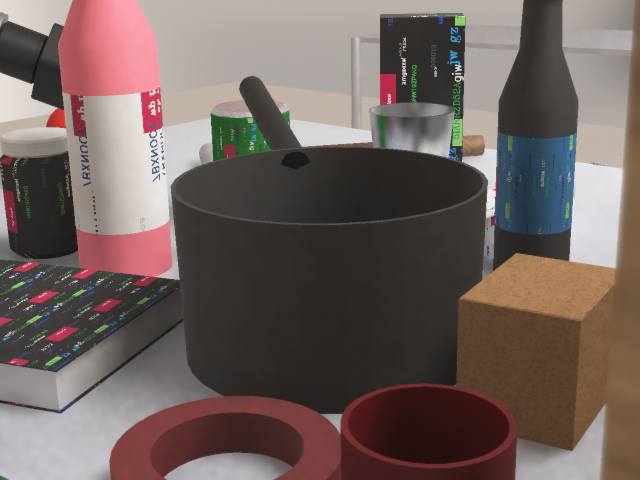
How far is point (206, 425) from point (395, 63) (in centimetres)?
59.4

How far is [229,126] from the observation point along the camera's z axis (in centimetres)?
89.9

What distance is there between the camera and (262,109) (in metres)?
0.794

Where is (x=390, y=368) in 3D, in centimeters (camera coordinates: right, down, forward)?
(4.1, 7.4, 56.7)

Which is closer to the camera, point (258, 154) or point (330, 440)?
point (330, 440)

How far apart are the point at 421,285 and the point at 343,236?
0.191 ft

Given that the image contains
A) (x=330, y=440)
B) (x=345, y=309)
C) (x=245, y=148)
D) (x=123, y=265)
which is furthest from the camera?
(x=245, y=148)

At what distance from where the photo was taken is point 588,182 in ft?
3.489

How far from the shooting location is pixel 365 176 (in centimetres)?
72.2

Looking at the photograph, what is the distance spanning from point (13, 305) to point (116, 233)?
0.129m

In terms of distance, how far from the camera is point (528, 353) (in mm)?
521

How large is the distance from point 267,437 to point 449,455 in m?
0.121

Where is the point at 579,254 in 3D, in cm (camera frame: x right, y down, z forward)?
(21.9, 1.2, 83.4)

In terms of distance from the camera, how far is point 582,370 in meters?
0.517

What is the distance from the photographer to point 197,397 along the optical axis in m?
0.594

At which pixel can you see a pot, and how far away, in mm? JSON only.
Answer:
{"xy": [324, 280], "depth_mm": 543}

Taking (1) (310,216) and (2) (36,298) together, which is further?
(1) (310,216)

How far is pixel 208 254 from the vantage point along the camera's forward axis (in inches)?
22.39
